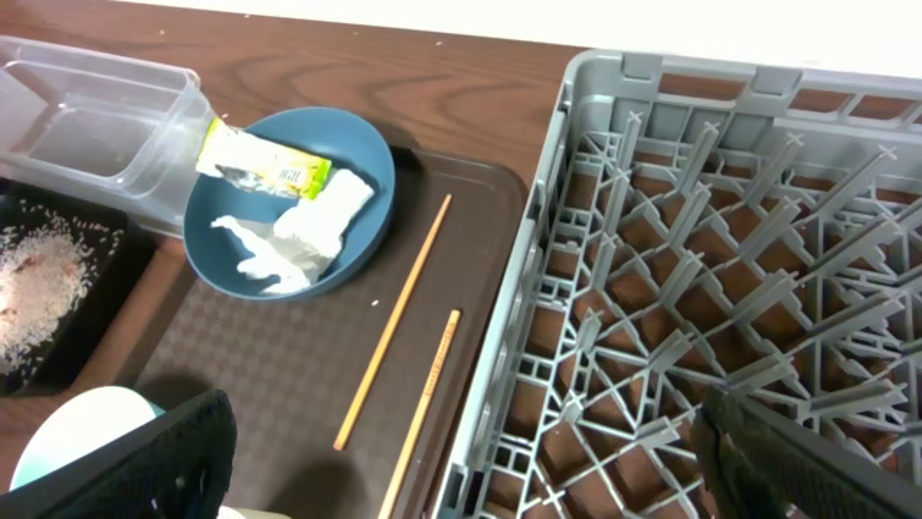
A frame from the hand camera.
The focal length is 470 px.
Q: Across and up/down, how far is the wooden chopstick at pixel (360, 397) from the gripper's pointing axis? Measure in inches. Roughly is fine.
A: left by 3 in, down by 7 in
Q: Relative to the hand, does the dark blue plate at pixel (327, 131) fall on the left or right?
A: left
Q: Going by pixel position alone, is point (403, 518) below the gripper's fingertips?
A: yes
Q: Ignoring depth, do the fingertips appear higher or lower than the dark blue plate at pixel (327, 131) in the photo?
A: lower
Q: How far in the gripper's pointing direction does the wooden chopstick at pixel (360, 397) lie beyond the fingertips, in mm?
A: 222 mm
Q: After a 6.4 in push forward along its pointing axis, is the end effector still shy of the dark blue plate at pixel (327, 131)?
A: yes
